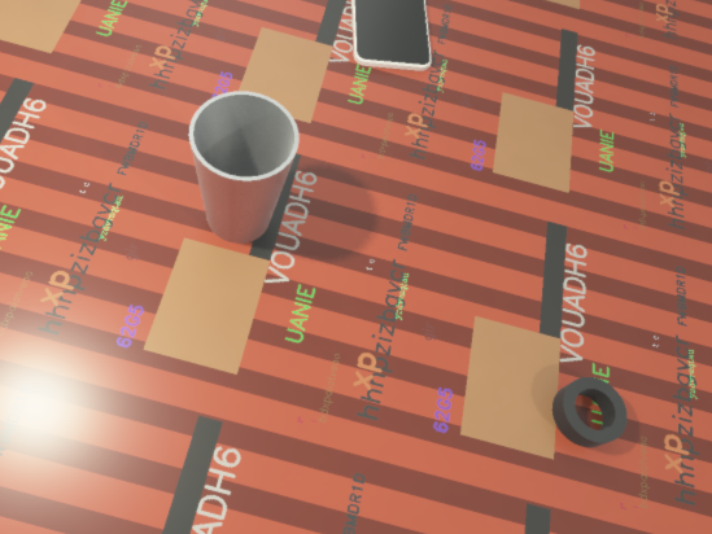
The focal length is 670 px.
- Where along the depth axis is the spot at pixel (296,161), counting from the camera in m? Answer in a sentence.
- Along the camera's viewing axis, the spot at pixel (296,161) is 0.597 m out.
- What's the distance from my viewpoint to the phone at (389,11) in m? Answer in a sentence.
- The photo places the phone at (389,11) at a depth of 0.689 m.
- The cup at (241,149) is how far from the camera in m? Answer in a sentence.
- The distance from the camera to the cup at (241,149) comes out to 0.526 m.
